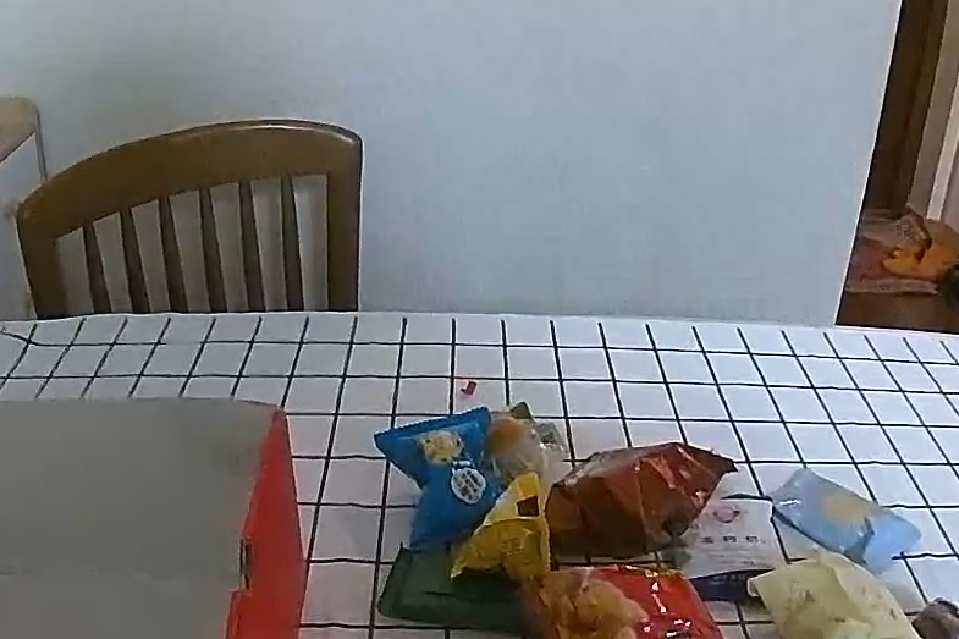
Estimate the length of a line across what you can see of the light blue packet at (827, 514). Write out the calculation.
True size ≈ 9.3 cm
Endpoints: (775, 488), (909, 555)
Size in the image = sqrt((909 - 775)^2 + (555 - 488)^2) = 150 px
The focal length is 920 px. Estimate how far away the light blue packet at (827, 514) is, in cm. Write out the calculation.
Depth = focal length * true size / size in the image = 920 * 9.3 / 150 = 57.0 cm
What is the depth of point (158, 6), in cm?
105.0
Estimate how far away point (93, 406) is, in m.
0.397
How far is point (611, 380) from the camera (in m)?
0.656
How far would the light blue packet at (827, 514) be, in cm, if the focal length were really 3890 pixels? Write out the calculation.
Depth = focal length * true size / size in the image = 3890 * 9.3 / 150 = 241.2 cm
